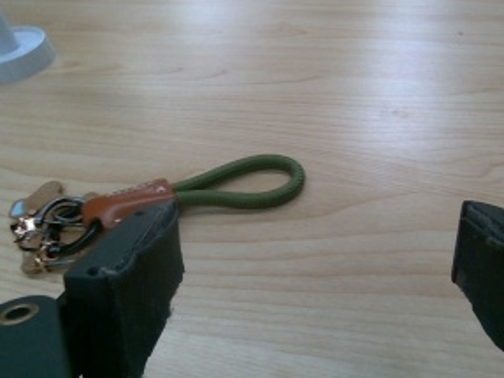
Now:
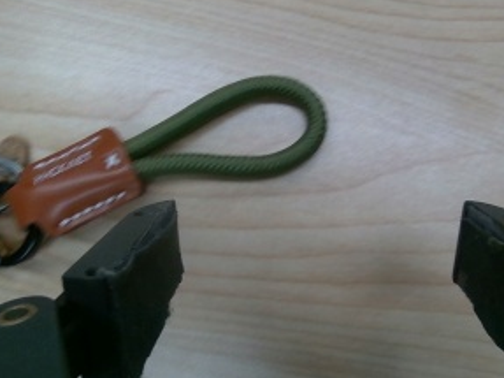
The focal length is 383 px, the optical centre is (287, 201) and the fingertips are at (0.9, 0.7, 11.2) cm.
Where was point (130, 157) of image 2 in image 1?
[173, 190]
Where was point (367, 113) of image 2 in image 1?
[332, 176]
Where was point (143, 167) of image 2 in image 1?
[179, 195]
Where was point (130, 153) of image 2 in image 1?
[173, 188]
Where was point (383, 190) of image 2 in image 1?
[347, 216]
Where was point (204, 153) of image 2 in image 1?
[222, 191]
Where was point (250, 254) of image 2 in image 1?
[248, 258]
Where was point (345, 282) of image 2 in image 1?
[322, 274]
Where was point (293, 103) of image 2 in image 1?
[282, 168]
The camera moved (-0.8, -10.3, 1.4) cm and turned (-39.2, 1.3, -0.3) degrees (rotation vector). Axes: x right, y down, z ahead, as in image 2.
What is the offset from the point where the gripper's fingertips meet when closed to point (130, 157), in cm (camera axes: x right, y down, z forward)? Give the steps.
Same point in image 1: (173, 190)
Lens distortion: small
Corrected for the turn = (173, 190) rotated by (39.2, -1.3, 0.3) degrees = (125, -133)
Shift in y = -133 - 157 = -290 px
Pixels from centre = -133 - 201 = -334 px
Depth = (focal length × move down - pixels from centre × move ahead) / shift = (383 × (-10.3) - (-334) × 1.4) / (-290) = (-3944.9 - (-467.6)) / (-290) = -3477.3 / (-290) = 12.0 cm
Right of the camera = (x - centre x) × depth / focal length = (130 - 287) × 12.0 / 383 = -4.9 cm
Down from the camera = (y - centre y) × depth / focal length = (157 - 201) × 12.0 / 383 = -1.4 cm
From the fingertips = (right, down, depth) - fingertips = (-4.9, -1.4, 12.0) - (0.9, 0.7, 11.2) = (-5.8, -2.1, 0.8) cm
Would the fingertips close on that exact spot? no
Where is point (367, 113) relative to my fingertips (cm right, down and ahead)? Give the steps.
Same point in image 1: (332, 176)
Lens distortion: small
Corrected for the turn = (332, 176) rotated by (39.2, -1.3, 0.3) degrees = (339, -154)
Shift in y = -154 - 113 = -267 px
Pixels from centre = -154 - 201 = -355 px
Depth = (focal length × move down - pixels from centre × move ahead) / shift = (383 × (-10.3) - (-355) × 1.4) / (-267) = (-3944.9 - (-497)) / (-267) = -3447.9 / (-267) = 12.9 cm
Right of the camera = (x - centre x) × depth / focal length = (367 - 287) × 12.9 / 383 = 2.7 cm
Down from the camera = (y - centre y) × depth / focal length = (113 - 201) × 12.9 / 383 = -3.0 cm
From the fingertips = (right, down, depth) - fingertips = (2.7, -3.0, 12.9) - (0.9, 0.7, 11.2) = (1.8, -3.7, 1.7) cm
Would the fingertips close on that exact spot? no
